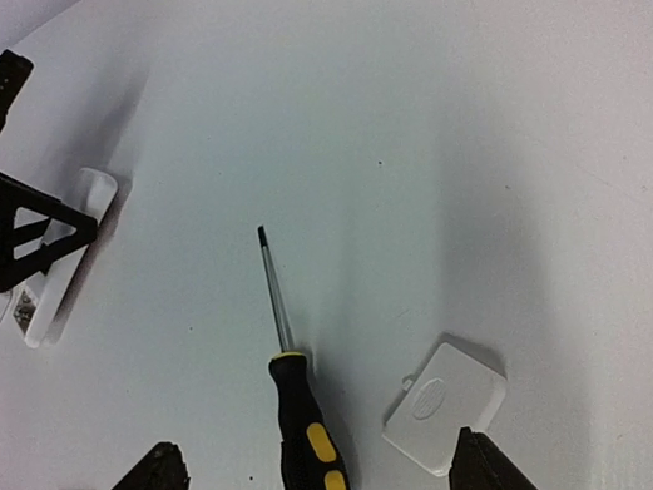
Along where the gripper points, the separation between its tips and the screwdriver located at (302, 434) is 5.3 cm.
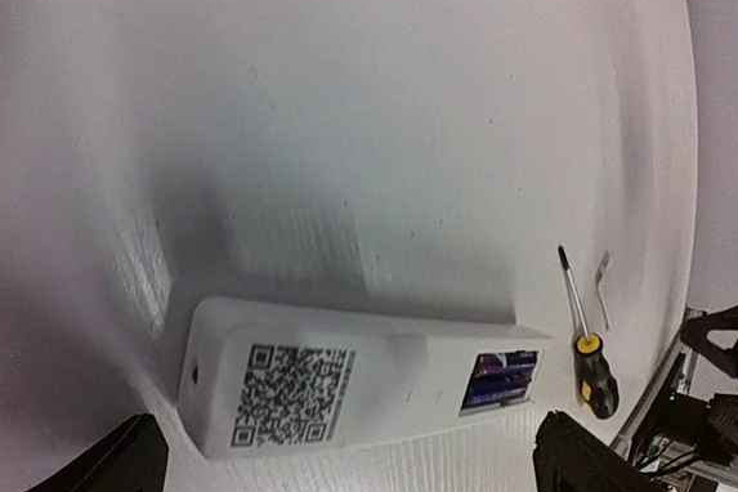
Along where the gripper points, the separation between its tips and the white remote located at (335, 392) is 1.3 cm.
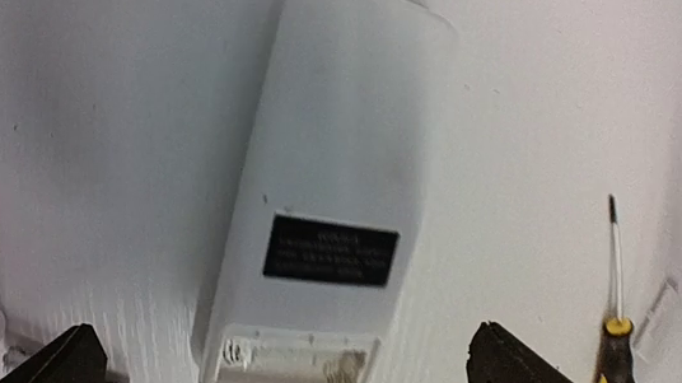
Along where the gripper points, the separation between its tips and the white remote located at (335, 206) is 3.4 cm.
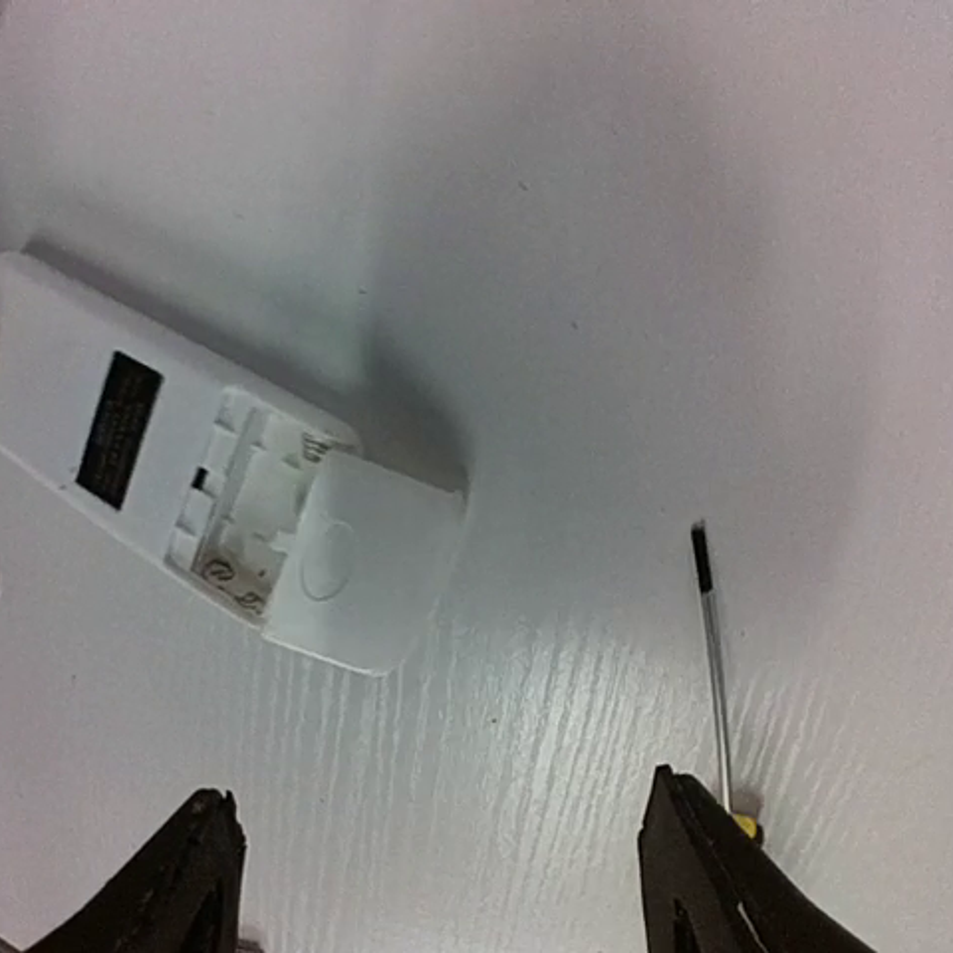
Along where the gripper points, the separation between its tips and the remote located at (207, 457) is 7.7 cm.
